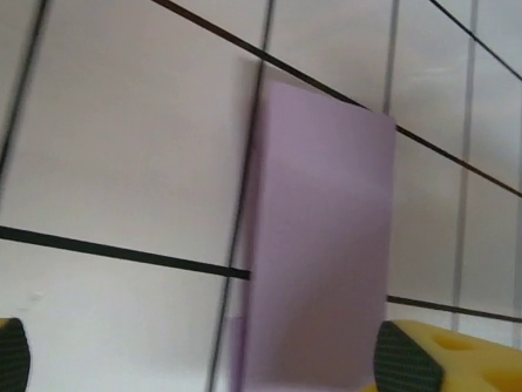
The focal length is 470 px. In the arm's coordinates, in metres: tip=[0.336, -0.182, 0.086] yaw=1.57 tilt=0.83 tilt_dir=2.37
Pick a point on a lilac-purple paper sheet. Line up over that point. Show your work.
Lilac-purple paper sheet: pixel (305, 336)
Where the gripper would land: (59, 291)
Offset right in the image ~ 0.122 m
Offset up in the image ~ -0.032 m
Image right, in the arm's axes = (cos(yaw), sin(yaw)) = (cos(1.57), sin(1.57)) = (0.001, 1.000)
Image up, in the arm's axes = (-sin(yaw), cos(yaw)) = (-1.000, 0.001)
Move = offset right * image right + offset up * image up = 0.122 * (0.001, 1.000) + (-0.032) * (-1.000, 0.001) = (0.032, 0.122) m
Target = tip + move = (0.336, -0.182) + (0.032, 0.122) = (0.368, -0.060) m
Length of the move = sqrt(0.032**2 + 0.122**2) = 0.126 m
Lined up before moving (within 0.02 m)? 0.126 >= 0.02, so no
